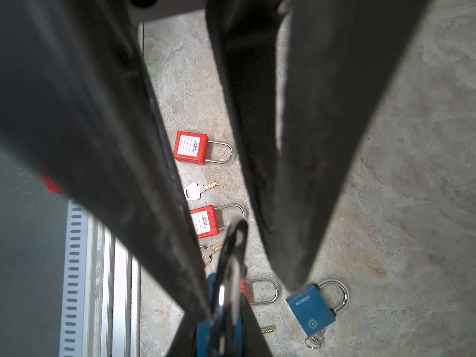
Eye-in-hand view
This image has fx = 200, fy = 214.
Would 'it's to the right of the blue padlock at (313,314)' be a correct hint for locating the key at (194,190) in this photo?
no

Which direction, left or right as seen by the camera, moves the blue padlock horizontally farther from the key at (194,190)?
right

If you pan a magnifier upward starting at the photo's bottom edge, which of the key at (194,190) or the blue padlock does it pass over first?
the blue padlock

